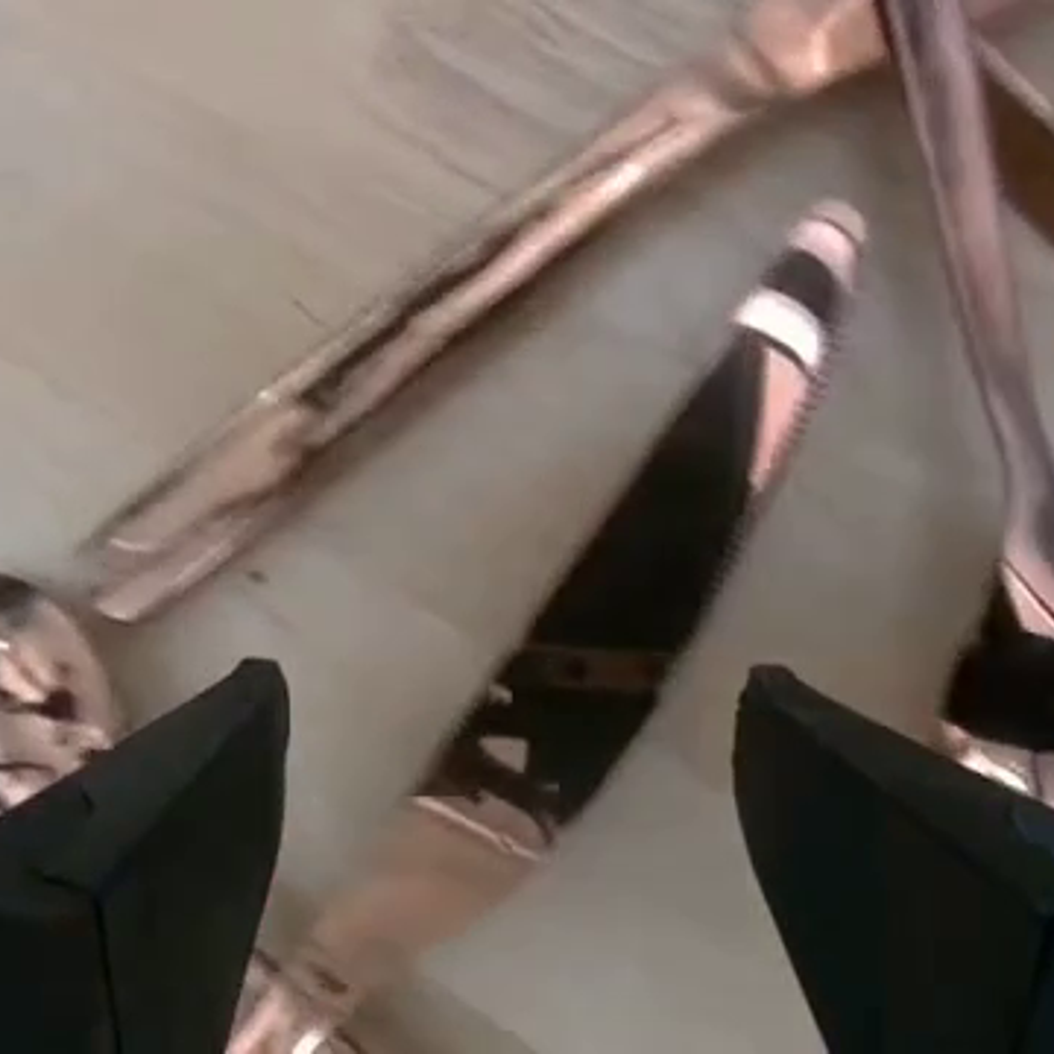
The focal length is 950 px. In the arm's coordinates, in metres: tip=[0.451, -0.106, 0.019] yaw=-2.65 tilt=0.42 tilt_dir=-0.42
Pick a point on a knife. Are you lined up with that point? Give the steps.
Knife: pixel (610, 633)
Spot straight below the gripper: (530, 675)
Error right in the image ≈ 0.010 m
Error up in the image ≈ 0.006 m
Image right, in the arm's axes = (cos(yaw), sin(yaw)) = (cos(-2.65), sin(-2.65)) = (-0.882, -0.472)
Image up, in the arm's axes = (-sin(yaw), cos(yaw)) = (0.472, -0.882)
Move = error right × image right + error up × image up = 0.010 × (-0.882, -0.472) + 0.006 × (0.472, -0.882) = (-0.006, -0.010) m
Target = tip + move = (0.451, -0.106) + (-0.006, -0.010) = (0.445, -0.116) m
Length of the move = √((-0.006)² + (-0.010)²) = 0.012 m
Lined up (within 0.02 m)? 0.012 < 0.02, so yes
